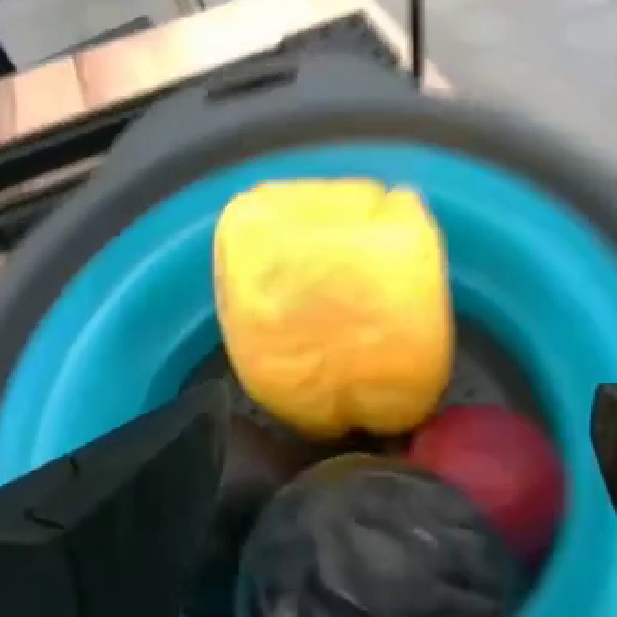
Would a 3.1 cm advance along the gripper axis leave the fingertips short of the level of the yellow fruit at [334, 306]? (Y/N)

Y

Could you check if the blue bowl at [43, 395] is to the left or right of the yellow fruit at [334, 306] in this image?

left

